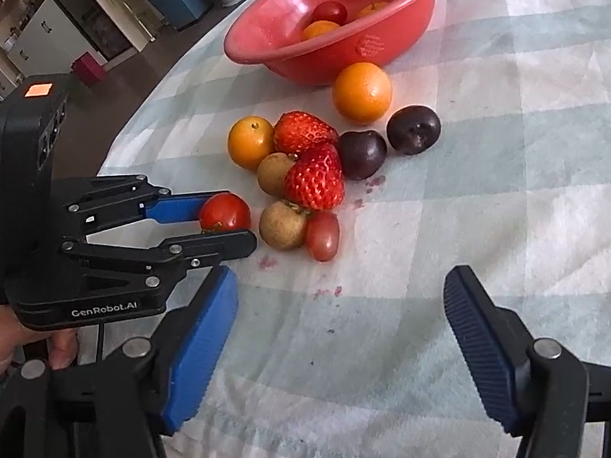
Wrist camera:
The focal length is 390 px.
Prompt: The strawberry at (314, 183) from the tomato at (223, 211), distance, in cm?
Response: 6.3 centimetres.

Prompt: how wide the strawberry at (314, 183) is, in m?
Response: 0.031 metres.

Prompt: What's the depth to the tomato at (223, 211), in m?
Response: 0.221 metres.

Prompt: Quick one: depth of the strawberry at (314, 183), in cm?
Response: 19.8 centimetres.

